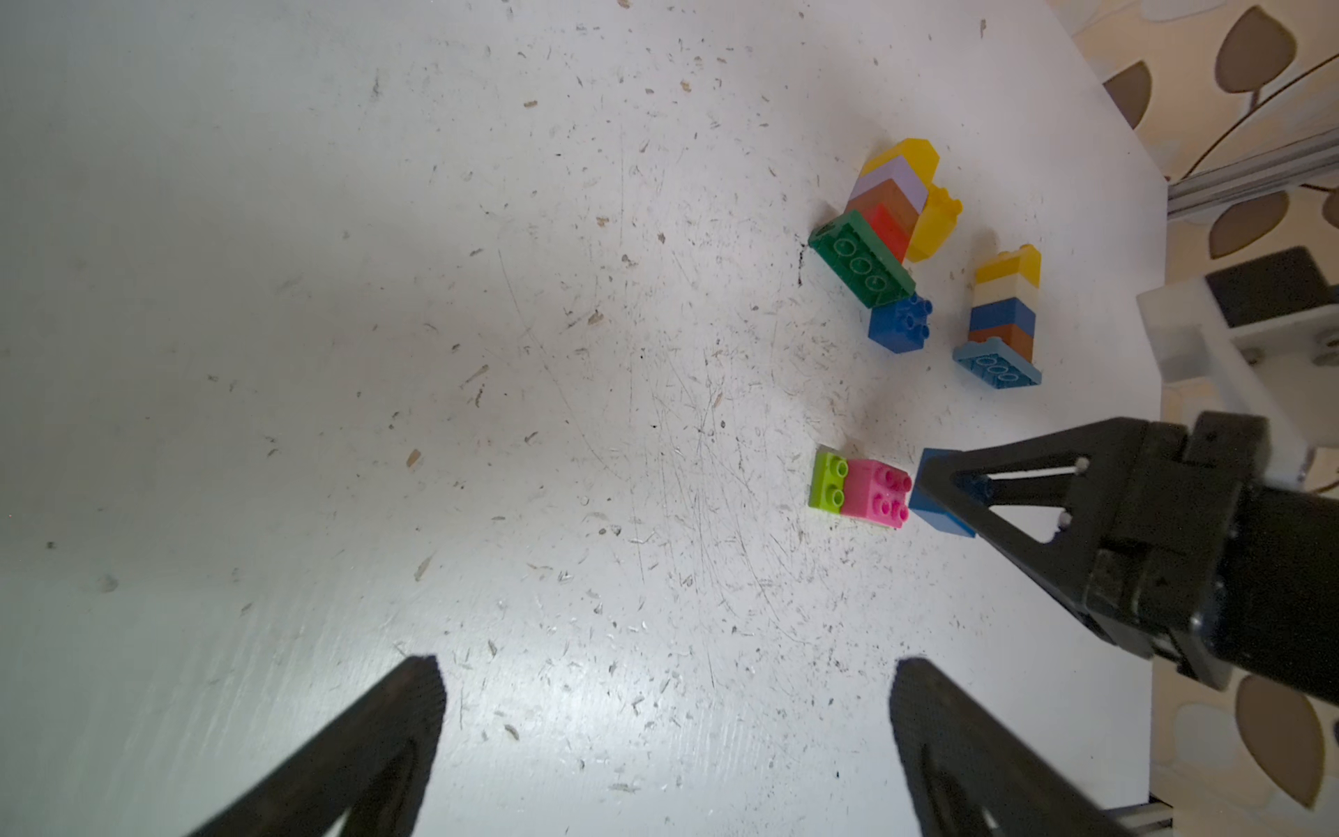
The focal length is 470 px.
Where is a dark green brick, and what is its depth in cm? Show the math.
Location: (848, 245)
Endpoints: (829, 223), (895, 302)
Size in the image = √((895 − 829)² + (302 − 223)²) = 103 px
True size ≈ 6.6 cm
Distance = focal length × true size ÷ size in the image = 470 × 6.6 ÷ 103 = 30.1 cm
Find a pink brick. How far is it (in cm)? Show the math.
Location: (876, 486)
Endpoints: (872, 521), (882, 463)
Size in the image = √((882 − 872)² + (521 − 463)²) = 59 px
True size ≈ 3.2 cm
Distance = focal length × true size ÷ size in the image = 470 × 3.2 ÷ 59 = 25.5 cm
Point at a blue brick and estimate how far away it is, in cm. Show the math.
Location: (899, 329)
Endpoints: (871, 317), (927, 326)
Size in the image = √((927 − 871)² + (326 − 317)²) = 57 px
True size ≈ 3.5 cm
Distance = focal length × true size ÷ size in the image = 470 × 3.5 ÷ 57 = 28.9 cm
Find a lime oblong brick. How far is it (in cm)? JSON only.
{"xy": [830, 466], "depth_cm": 27.5}
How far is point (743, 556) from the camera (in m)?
0.250
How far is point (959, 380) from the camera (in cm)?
35.7
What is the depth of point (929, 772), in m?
0.082
